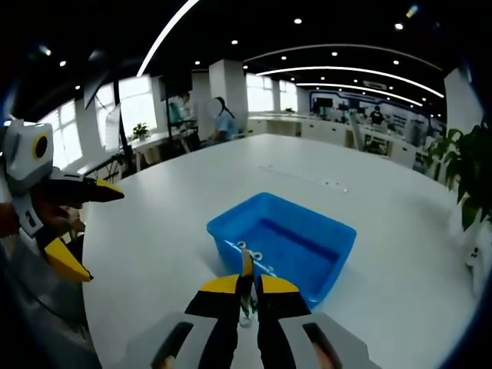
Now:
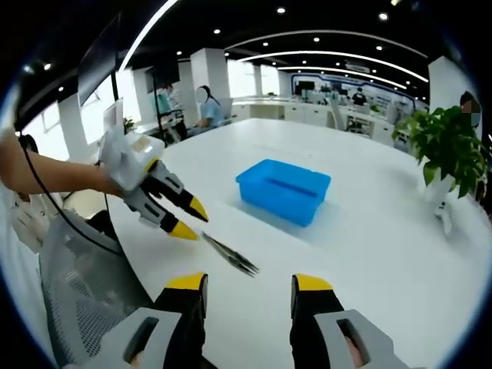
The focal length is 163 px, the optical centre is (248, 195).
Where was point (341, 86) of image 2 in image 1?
[359, 104]
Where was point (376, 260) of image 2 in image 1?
[392, 356]
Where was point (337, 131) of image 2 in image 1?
[358, 152]
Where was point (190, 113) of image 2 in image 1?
[206, 124]
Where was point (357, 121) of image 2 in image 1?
[375, 140]
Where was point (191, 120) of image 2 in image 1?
[206, 132]
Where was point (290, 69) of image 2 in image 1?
[308, 85]
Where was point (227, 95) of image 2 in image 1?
[244, 109]
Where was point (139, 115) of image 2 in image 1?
[155, 122]
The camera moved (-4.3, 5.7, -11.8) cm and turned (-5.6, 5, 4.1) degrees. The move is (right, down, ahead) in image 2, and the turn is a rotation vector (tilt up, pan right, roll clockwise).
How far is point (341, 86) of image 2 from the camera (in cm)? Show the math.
Match in image 1: (359, 104)
Lens distortion: too large to triangulate
Depth ≈ 359.2 cm
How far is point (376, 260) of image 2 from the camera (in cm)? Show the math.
Match in image 1: (392, 356)
Lens distortion: too large to triangulate
Depth ≈ 19.4 cm
